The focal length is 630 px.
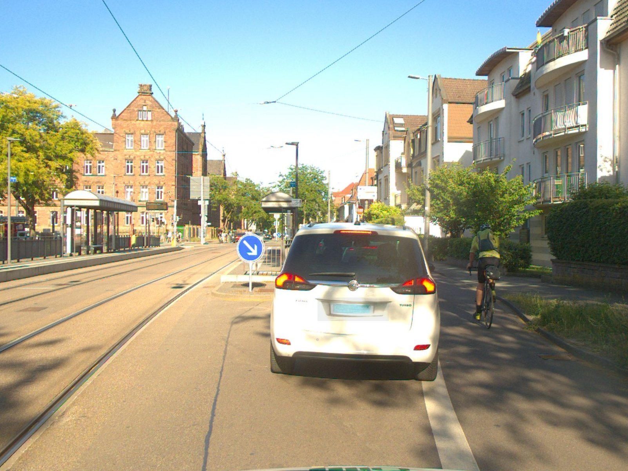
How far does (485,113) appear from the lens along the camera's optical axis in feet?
122

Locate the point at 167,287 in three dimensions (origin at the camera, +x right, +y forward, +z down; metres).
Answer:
(-4.11, 17.85, 1.38)

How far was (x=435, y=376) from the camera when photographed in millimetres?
6692

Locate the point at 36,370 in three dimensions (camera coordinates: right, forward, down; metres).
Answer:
(-3.10, 7.14, 1.43)

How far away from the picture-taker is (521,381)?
6.86 meters

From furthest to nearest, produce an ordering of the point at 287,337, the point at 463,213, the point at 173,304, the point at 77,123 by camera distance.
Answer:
the point at 77,123 → the point at 463,213 → the point at 173,304 → the point at 287,337

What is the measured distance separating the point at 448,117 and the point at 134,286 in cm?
3694

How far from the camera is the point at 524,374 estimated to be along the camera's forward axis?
7193 millimetres

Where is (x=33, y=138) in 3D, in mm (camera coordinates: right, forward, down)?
(-23622, 53755, -7762)

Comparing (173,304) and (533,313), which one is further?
(173,304)

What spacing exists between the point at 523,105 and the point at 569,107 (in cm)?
646

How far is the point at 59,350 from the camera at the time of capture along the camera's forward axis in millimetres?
8333

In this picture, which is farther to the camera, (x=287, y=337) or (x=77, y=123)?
(x=77, y=123)

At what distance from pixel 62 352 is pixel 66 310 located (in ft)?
14.8

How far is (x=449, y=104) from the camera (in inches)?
1953

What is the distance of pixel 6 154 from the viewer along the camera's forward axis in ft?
168

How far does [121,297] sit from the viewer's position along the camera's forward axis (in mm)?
14897

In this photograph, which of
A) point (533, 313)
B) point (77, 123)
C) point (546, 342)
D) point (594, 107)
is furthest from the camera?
point (77, 123)

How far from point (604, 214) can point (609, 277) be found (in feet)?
4.98

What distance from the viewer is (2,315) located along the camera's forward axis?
11.8 m

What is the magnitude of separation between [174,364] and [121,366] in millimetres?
583

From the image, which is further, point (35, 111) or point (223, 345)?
point (35, 111)

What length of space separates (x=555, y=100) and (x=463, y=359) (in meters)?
23.8
